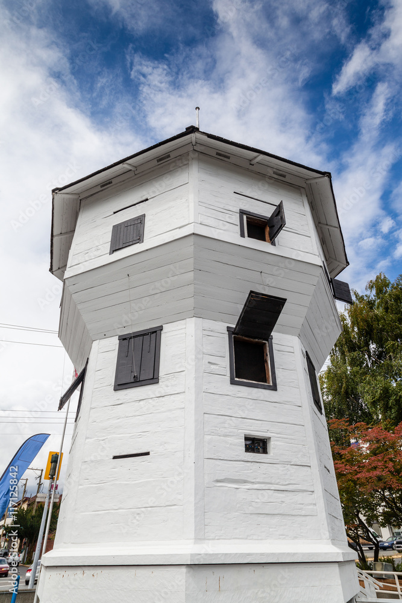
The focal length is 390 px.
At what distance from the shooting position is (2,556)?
97.1 ft

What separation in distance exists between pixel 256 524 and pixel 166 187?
6470 mm

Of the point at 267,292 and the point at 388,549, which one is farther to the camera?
the point at 388,549

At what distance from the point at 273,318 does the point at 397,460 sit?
9.84 meters

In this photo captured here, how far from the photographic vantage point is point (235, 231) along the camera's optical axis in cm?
776

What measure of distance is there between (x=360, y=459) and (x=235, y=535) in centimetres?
1129

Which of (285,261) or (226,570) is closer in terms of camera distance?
(226,570)

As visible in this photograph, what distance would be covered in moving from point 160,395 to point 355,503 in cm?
1220

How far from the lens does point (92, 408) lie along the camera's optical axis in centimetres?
700

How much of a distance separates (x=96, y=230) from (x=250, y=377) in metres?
4.72

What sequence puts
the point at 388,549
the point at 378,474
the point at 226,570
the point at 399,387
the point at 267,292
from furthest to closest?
the point at 388,549 > the point at 399,387 > the point at 378,474 > the point at 267,292 > the point at 226,570

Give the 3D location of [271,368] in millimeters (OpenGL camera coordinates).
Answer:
(1287, -1226, -7133)

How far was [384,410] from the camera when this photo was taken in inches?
706

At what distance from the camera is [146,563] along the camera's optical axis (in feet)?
17.0

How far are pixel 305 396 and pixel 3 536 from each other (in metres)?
51.0

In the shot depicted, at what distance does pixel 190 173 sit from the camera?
822 centimetres

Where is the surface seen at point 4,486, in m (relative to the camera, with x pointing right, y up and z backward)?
(-7.25, -6.84, -14.43)

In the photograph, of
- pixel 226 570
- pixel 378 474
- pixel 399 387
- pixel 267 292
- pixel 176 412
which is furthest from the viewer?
pixel 399 387

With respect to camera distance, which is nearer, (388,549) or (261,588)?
(261,588)

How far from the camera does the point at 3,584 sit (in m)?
19.3

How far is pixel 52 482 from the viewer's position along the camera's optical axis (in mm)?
13961

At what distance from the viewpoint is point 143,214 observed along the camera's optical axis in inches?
326

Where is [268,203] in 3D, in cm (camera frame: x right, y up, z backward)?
(148, 215, -858)
